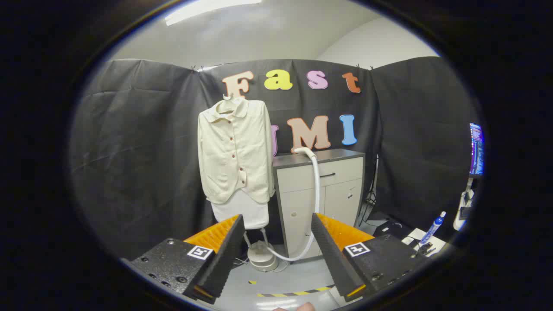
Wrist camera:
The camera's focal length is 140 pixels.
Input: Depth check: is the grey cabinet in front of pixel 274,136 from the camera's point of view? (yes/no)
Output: Yes
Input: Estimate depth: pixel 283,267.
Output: The camera is 904 millimetres from pixel 283,267.
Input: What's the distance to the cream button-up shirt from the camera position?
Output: Around 709 millimetres.
